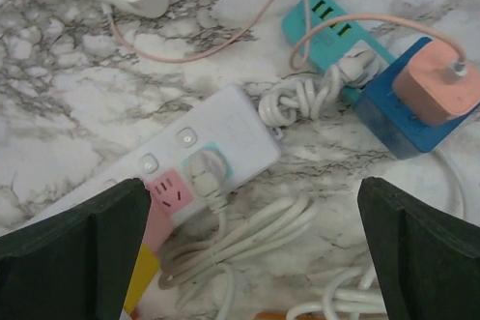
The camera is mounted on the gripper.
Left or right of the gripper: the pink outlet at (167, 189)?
left
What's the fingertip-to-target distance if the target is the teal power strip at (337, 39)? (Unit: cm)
21.1
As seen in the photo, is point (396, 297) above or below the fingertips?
below
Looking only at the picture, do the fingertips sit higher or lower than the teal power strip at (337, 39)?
lower
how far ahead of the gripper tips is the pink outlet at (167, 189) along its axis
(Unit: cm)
9.9
